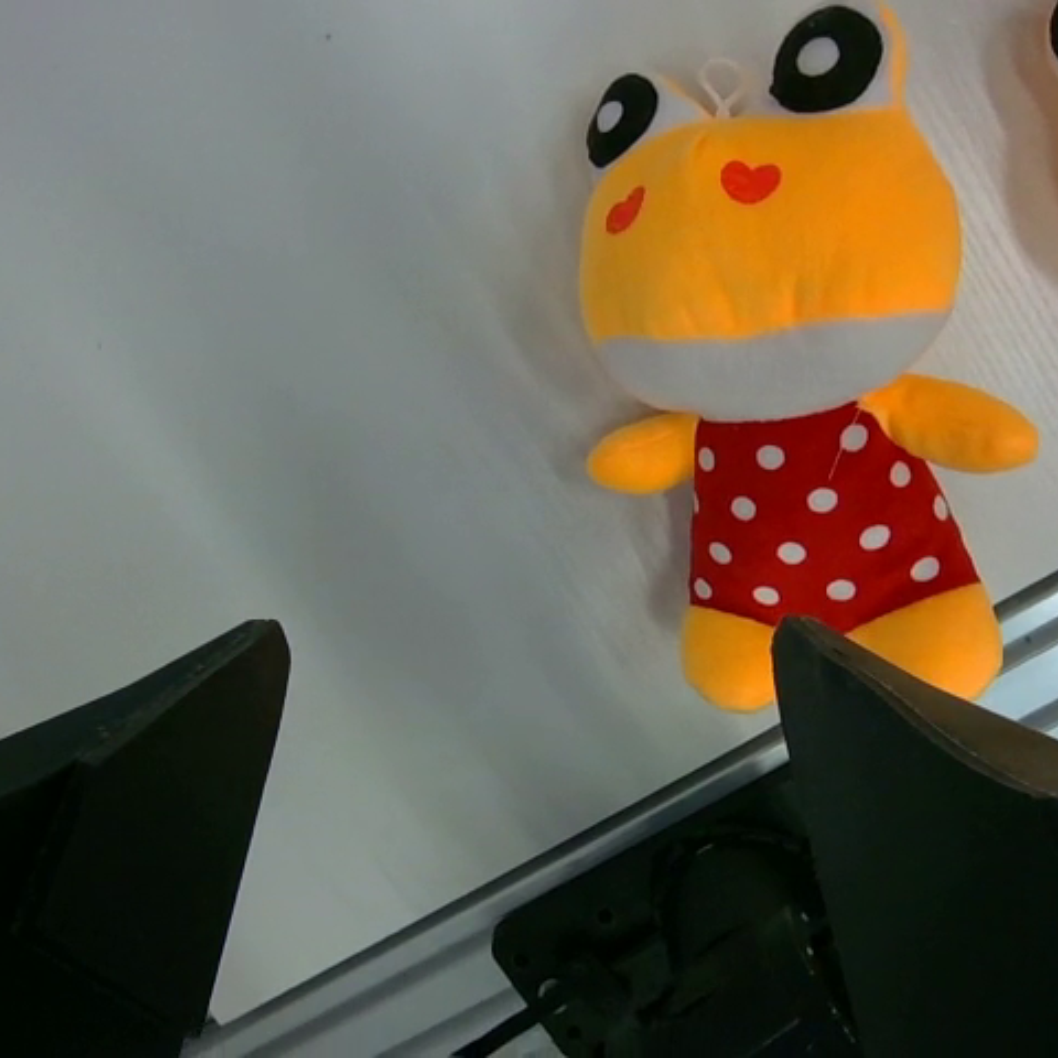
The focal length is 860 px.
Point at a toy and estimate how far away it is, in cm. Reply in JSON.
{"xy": [770, 247], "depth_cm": 21.9}
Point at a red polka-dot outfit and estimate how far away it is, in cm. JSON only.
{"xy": [825, 523], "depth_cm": 25.6}
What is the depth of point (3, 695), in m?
0.351
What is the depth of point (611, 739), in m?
0.342
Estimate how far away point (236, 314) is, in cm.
31.6
